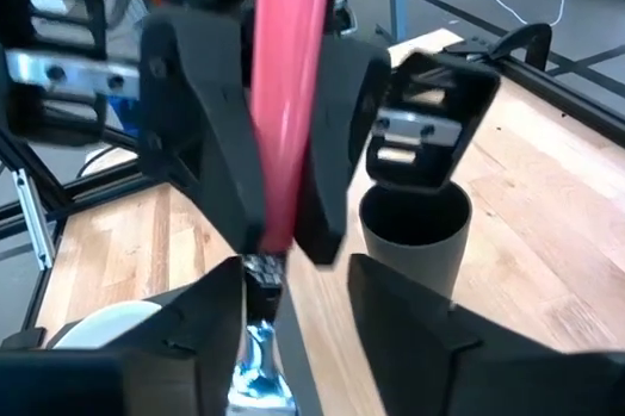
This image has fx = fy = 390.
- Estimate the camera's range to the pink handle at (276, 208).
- Roughly 0.095 meters
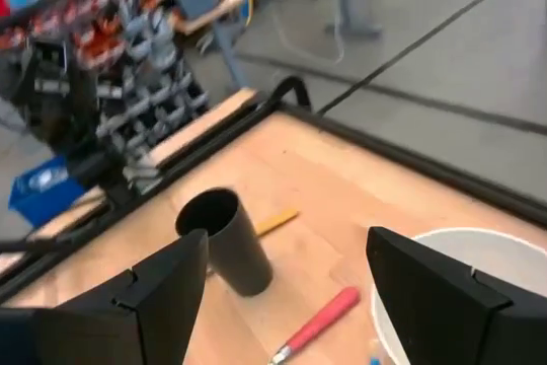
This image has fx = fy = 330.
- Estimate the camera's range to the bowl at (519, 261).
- Roughly 0.274 meters
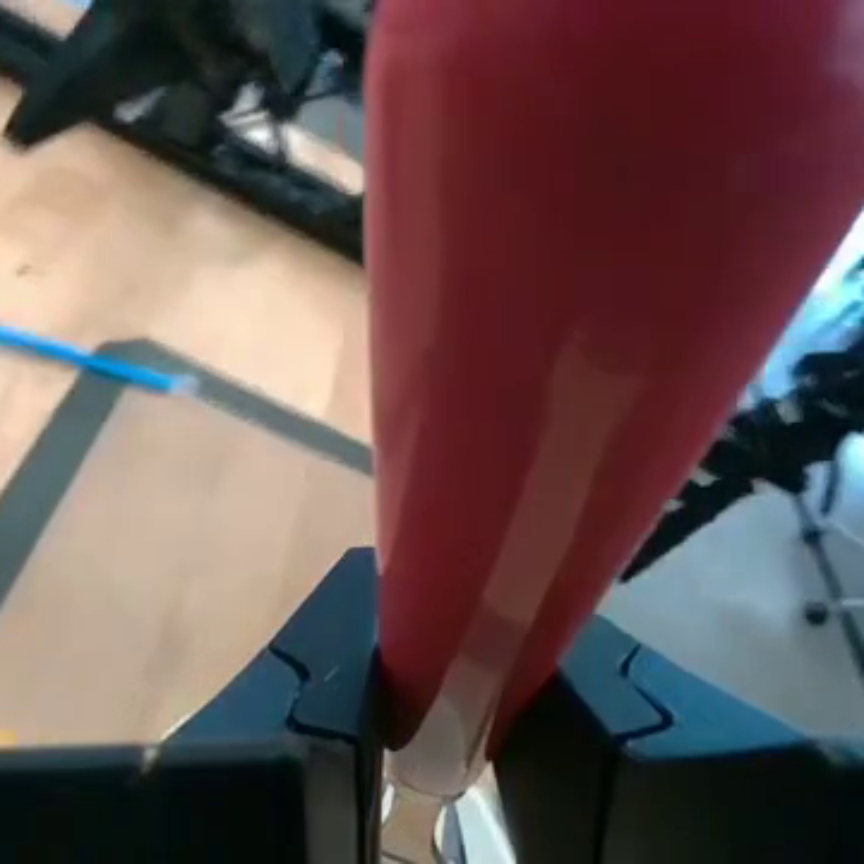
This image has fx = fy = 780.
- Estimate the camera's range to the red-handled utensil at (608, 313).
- Roughly 0.044 meters
